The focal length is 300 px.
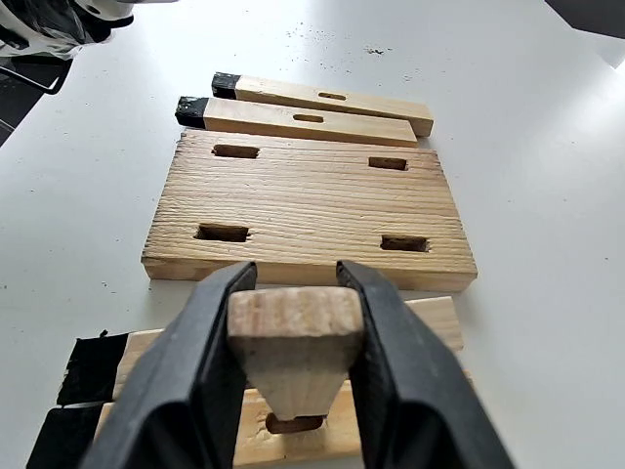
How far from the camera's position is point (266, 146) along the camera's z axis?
0.860 feet

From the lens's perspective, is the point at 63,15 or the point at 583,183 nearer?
the point at 63,15

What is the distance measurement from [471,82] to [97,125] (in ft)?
1.493

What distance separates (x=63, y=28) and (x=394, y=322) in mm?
279

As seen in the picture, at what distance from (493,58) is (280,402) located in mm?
571

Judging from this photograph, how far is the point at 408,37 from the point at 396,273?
1.418ft

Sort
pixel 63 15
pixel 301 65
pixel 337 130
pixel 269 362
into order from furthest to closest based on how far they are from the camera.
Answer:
pixel 301 65
pixel 337 130
pixel 63 15
pixel 269 362

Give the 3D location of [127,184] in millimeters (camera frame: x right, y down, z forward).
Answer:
(-152, -58, 255)

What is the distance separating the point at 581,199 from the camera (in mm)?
300

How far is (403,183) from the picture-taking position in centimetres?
25.7

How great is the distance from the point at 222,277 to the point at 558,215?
1.112ft

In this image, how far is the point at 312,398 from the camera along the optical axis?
0.094m

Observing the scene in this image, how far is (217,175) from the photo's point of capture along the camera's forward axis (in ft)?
0.783

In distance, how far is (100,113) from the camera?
299 mm

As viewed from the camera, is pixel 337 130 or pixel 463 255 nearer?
pixel 463 255

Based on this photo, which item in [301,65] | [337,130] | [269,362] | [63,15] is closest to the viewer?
[269,362]

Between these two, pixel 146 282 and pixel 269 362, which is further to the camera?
pixel 146 282

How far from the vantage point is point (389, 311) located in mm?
66

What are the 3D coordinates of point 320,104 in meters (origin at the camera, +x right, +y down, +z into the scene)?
(0.016, -0.154, 0.311)

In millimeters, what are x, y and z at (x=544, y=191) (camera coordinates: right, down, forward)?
(244, -62, 303)

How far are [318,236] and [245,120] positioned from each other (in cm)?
14.7

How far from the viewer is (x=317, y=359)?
7.1 centimetres

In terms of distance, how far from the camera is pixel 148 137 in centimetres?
28.7
